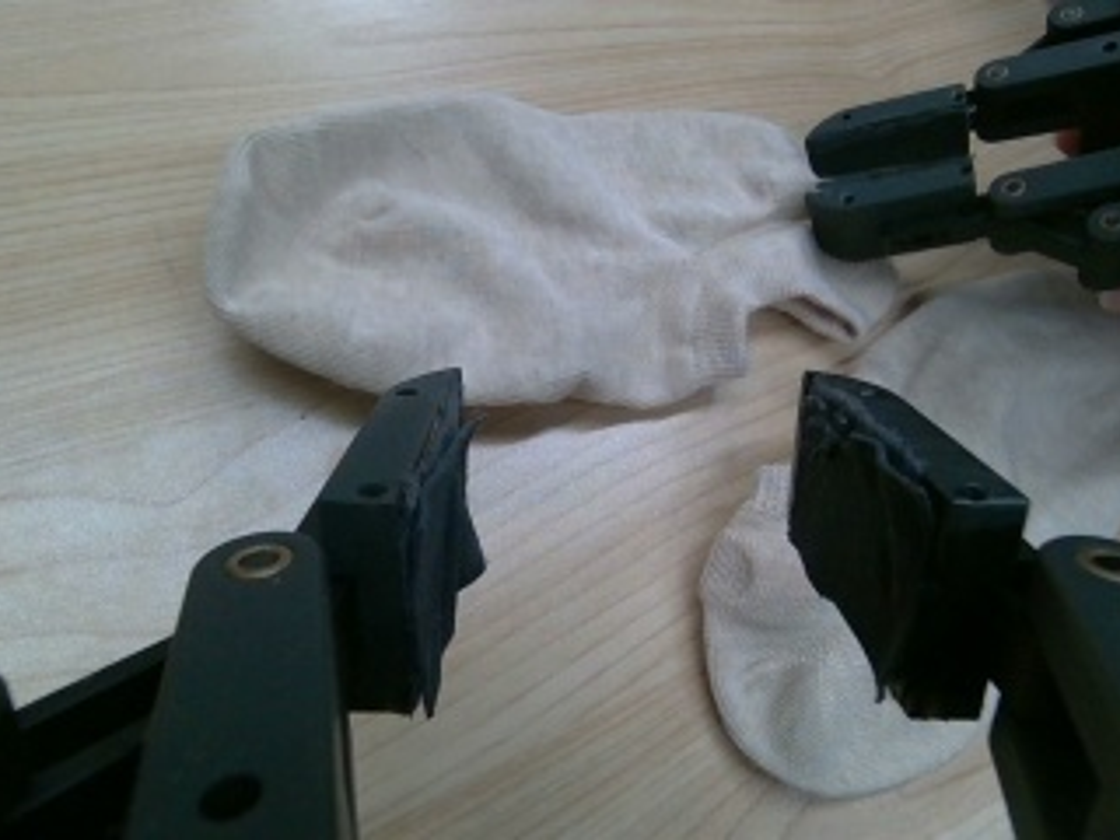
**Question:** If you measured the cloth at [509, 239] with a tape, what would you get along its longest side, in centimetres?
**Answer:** 15.0

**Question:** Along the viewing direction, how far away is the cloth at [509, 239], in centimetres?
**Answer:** 18.7

